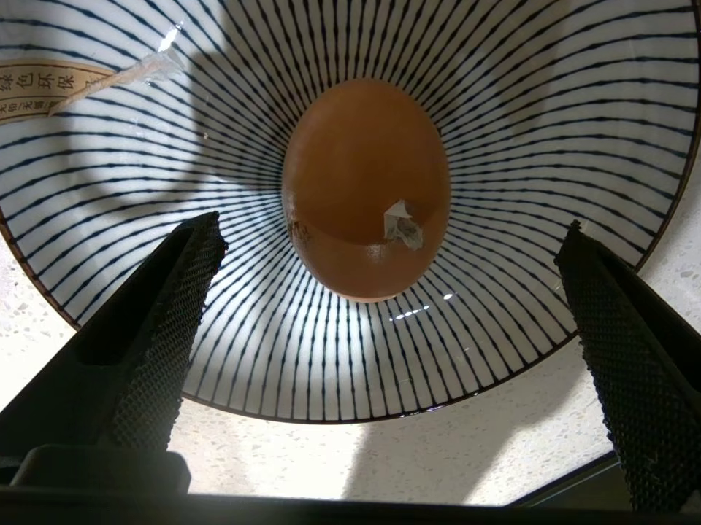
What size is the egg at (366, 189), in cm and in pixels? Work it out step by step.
Physical size ≈ 5.5 cm
Opposite edges: (366, 79), (366, 301)
Apparent size = 301 − 79 = 222 px
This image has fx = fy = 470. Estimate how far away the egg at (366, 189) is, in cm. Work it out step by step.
Depth = focal length × physical size / apparent size = 470 × 5.5 / 222 = 11.6 cm
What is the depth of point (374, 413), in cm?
18.3
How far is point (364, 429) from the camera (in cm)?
24.7
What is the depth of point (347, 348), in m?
0.187
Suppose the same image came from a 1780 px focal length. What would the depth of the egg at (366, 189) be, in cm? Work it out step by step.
Depth = focal length × physical size / apparent size = 1780 × 5.5 / 222 = 44.1 cm
